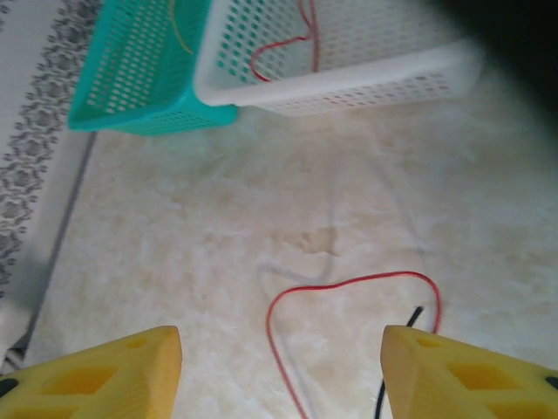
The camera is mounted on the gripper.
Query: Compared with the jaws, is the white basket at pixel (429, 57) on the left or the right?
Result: The white basket at pixel (429, 57)? right.
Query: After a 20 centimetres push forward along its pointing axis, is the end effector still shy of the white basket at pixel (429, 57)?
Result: No
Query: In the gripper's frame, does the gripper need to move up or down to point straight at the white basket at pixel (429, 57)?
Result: The gripper should go up.
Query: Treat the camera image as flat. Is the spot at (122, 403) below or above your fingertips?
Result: In the camera image, the spot at (122, 403) is below the fingertips.
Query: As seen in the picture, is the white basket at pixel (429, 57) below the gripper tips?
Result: No.
